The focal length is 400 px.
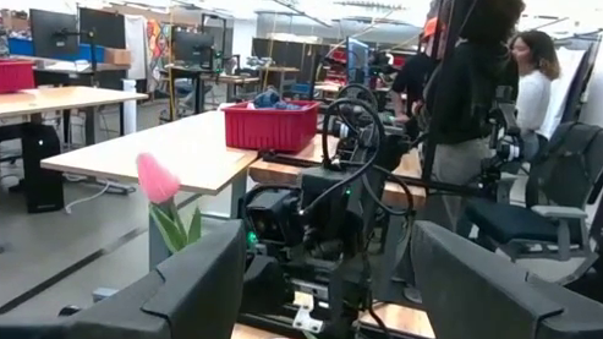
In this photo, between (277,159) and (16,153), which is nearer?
(277,159)

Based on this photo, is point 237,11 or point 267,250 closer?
point 267,250

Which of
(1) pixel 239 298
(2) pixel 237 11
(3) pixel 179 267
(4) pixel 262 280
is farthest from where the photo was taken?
(2) pixel 237 11

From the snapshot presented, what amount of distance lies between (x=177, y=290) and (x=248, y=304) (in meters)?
0.344

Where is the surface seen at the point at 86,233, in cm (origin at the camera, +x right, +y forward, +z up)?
(-159.3, 289.0, -47.1)

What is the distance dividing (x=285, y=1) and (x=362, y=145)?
525.6 centimetres

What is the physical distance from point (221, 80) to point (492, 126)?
4.275 metres

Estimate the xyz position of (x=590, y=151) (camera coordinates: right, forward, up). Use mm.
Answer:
(1600, 2192, 101)

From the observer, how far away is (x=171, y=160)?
5.828ft

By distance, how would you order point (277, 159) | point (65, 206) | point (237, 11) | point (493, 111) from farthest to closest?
point (237, 11) > point (65, 206) > point (277, 159) > point (493, 111)

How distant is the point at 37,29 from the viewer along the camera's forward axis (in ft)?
12.592

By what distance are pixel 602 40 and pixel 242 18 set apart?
4268 mm

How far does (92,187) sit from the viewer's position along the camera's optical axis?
372.1 centimetres

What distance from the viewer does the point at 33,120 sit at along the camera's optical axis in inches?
128.14

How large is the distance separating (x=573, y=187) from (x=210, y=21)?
15.518ft

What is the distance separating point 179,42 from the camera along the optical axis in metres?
5.234

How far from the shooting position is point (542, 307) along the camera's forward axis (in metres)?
0.062

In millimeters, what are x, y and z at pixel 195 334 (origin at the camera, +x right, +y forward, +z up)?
(-18, 66, -28)

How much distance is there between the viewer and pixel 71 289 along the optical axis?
2.225 metres

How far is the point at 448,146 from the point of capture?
5.928ft

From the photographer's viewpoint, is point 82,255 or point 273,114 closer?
point 273,114

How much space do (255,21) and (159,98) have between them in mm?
1681

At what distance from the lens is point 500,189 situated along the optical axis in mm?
1800
